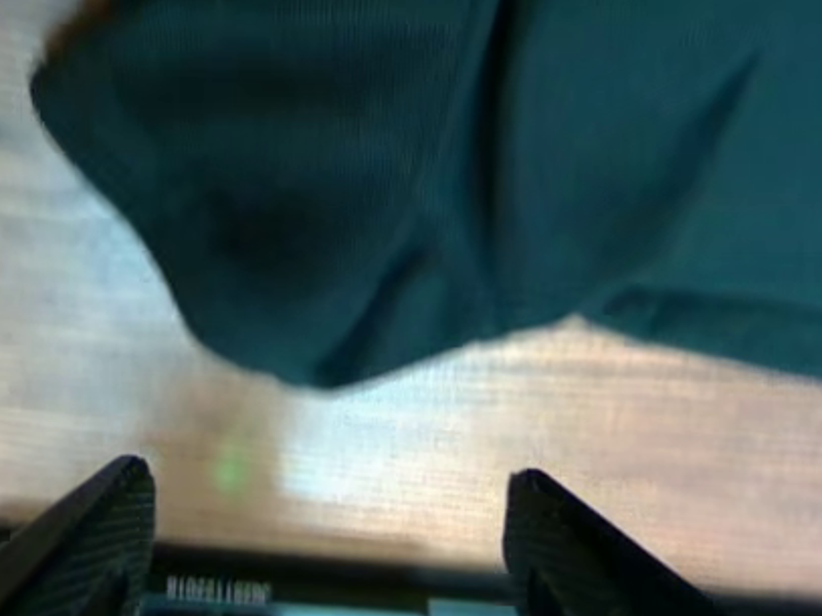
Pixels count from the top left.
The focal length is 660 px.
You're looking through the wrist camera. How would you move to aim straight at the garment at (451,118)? right by 2.9 cm / up by 3.3 cm
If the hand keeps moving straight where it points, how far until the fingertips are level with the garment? approximately 8.7 cm
